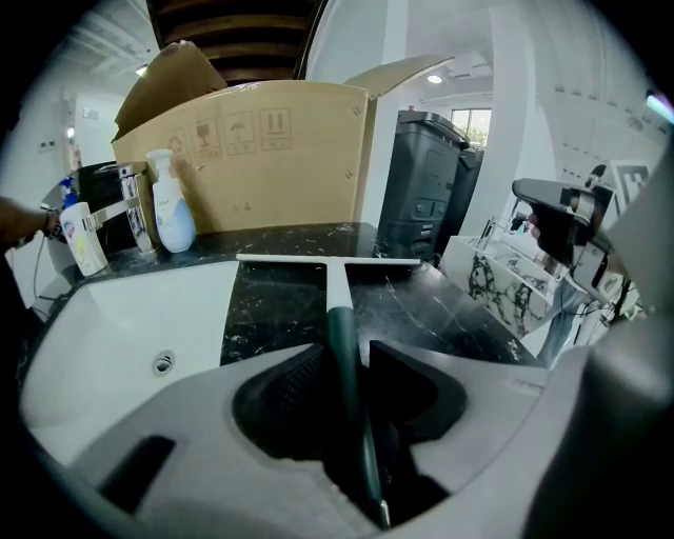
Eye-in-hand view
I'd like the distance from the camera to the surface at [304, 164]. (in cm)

25.8 cm

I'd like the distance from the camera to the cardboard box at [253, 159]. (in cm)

22.2 cm

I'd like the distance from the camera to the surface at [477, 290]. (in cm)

49.8 cm

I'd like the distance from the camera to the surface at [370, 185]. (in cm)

56.6 cm

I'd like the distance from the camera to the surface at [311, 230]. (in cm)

32.2 cm

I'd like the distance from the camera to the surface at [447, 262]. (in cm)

62.2 cm

